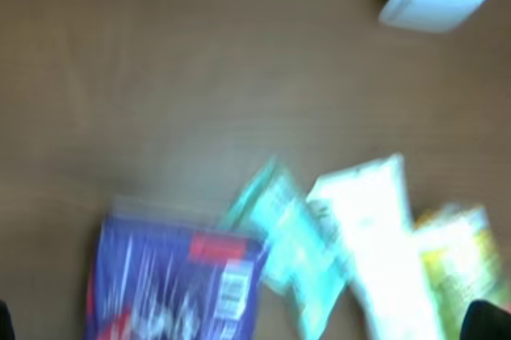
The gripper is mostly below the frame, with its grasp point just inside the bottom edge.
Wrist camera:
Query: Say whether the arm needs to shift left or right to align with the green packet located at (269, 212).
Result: right
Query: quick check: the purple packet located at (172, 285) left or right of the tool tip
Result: left
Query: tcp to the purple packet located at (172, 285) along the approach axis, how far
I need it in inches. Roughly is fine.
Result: 6 in
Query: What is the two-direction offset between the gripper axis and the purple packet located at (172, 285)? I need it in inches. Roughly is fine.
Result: left: 2 in, down: 5 in
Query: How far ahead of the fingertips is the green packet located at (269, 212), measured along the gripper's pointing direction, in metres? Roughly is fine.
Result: 0.24 m
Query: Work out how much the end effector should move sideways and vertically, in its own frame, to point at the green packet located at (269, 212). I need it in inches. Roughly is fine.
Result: right: 1 in, down: 5 in
